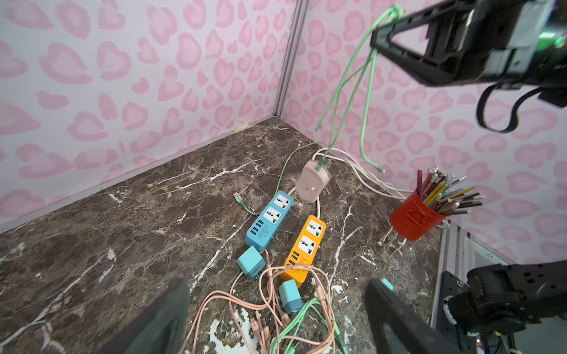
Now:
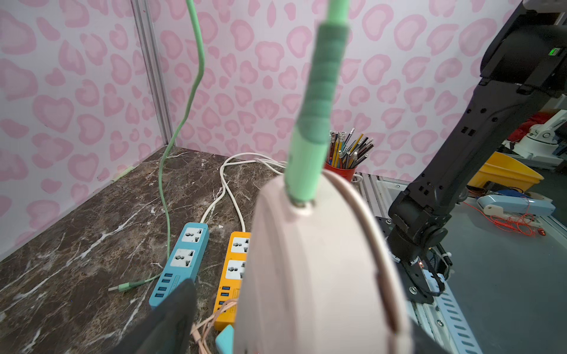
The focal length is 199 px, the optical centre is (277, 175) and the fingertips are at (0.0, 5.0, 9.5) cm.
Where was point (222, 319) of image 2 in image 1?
[289, 273]
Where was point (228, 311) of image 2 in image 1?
[294, 270]
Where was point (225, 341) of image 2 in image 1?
[290, 289]
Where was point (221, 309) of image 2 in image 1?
[289, 266]
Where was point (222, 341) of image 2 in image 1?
[287, 287]
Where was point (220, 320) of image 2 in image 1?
[287, 273]
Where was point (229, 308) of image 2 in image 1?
[296, 269]
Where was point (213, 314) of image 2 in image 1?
[283, 266]
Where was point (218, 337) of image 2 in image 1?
[285, 283]
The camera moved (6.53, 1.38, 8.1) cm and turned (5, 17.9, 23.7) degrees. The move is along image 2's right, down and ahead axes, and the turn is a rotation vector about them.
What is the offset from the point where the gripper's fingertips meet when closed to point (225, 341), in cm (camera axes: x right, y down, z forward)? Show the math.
Match in image 1: (290, 289)
Lens distortion: small, but non-square pixels can throw off triangulation
Depth ≈ 26.7 cm
Right of the camera ≈ -6.9 cm
Down from the camera ≈ 20.9 cm
From the fingertips = (right, down, depth) - fingertips = (-6.9, 20.9, 26.7) - (0.0, 5.0, 9.5) = (-6.9, 15.9, 17.2) cm
Between the fingers? no
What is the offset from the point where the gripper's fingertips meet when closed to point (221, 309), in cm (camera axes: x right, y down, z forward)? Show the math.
Match in image 1: (289, 266)
Lens distortion: small
With the camera's turn undone = (289, 266) rotated by (-5, -17.9, -23.7) degrees = (268, 287)
Disparity in x = 268 - 221 = 47 px
Pixels from centre = 268 - 277 = -9 px
Depth = (focal length · move right - pixels from centre · move ahead) / disparity = (199 · 6.53 - (-9) · 8.1) / 47 = (1299.47 - (-72.9)) / 47 = 1372.37 / 47 = 29.2 cm
Right of the camera ≈ -8.2 cm
Down from the camera ≈ 18.5 cm
From the fingertips = (right, down, depth) - fingertips = (-8.2, 18.5, 29.2) - (0.0, 5.0, 9.5) = (-8.2, 13.5, 19.7) cm
Between the fingers? no
